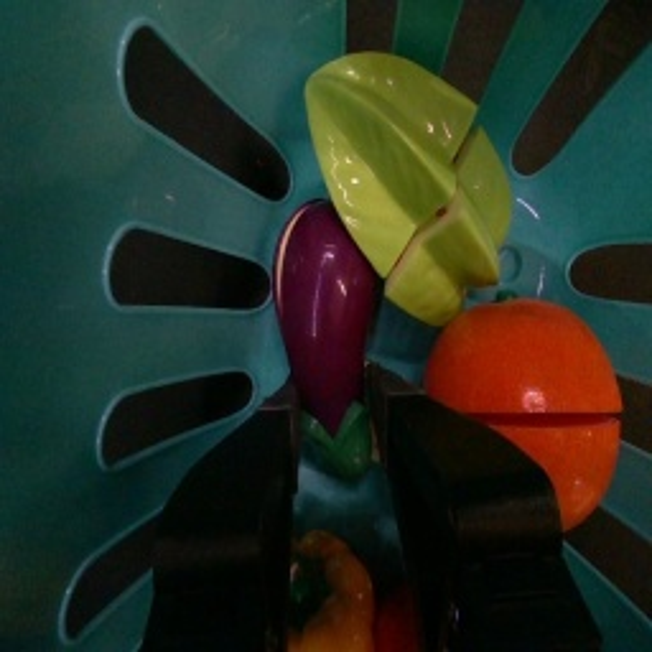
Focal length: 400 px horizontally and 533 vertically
The camera sees pixel (187,559) at a depth of 6.9 cm.
Relative to the camera, pixel (548,548) sits at a depth of 7.1 cm.
The camera sees pixel (253,569) at a depth of 7.0 cm.
